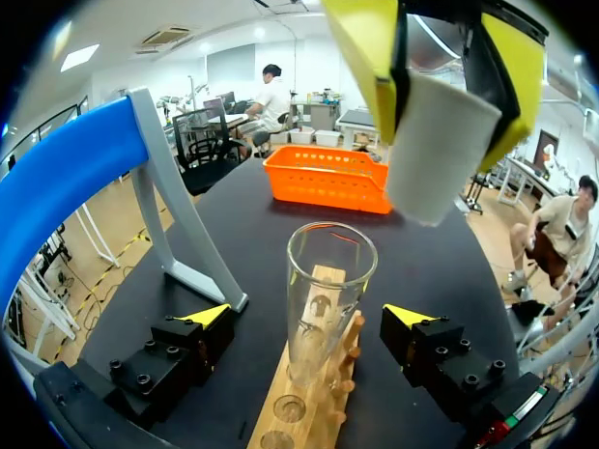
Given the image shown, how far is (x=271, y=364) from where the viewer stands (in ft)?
0.617

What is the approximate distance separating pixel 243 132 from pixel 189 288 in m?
2.549

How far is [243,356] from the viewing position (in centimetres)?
19.4

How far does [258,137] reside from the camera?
190.5 cm

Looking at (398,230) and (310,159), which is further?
(310,159)

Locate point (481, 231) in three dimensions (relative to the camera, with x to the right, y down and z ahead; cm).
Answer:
(196.1, 5.0, 156.2)

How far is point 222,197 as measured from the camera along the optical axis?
46.9cm

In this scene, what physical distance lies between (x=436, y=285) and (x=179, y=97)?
2969mm

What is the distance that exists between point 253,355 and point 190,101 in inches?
119.65

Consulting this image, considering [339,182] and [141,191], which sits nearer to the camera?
[141,191]

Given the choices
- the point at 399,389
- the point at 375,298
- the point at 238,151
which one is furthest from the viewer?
the point at 238,151

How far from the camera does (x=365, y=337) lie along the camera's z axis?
0.697 ft

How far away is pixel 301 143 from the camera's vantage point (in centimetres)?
340.3

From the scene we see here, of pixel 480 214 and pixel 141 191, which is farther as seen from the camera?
pixel 480 214

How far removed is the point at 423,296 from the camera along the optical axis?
25.1cm

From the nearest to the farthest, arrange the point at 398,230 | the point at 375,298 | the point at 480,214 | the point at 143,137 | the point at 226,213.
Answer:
the point at 143,137
the point at 375,298
the point at 398,230
the point at 226,213
the point at 480,214

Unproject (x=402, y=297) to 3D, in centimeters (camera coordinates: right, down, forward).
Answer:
(14.7, 10.4, 25.4)

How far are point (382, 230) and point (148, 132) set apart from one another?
0.385m

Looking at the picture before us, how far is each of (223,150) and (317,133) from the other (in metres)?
2.187

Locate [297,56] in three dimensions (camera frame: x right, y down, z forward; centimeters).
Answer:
(-9.1, -402.3, 367.1)

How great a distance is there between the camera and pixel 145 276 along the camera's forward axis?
0.274 meters

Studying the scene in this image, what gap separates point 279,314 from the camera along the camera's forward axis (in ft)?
0.794

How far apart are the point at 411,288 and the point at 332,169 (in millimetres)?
351
